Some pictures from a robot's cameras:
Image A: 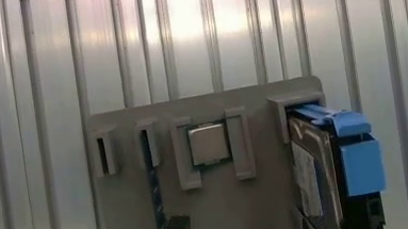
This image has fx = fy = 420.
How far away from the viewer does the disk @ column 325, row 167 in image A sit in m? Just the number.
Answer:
0.235
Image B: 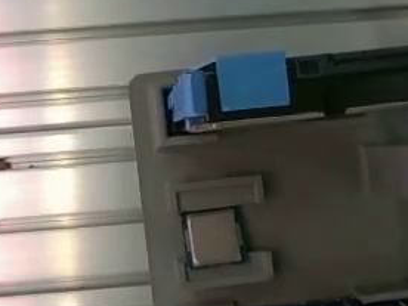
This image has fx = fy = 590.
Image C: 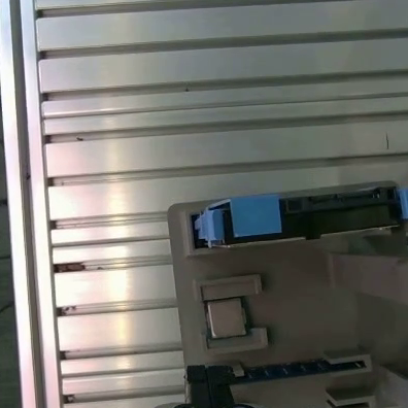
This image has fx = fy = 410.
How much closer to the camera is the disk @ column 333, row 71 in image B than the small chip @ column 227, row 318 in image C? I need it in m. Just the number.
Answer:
0.134
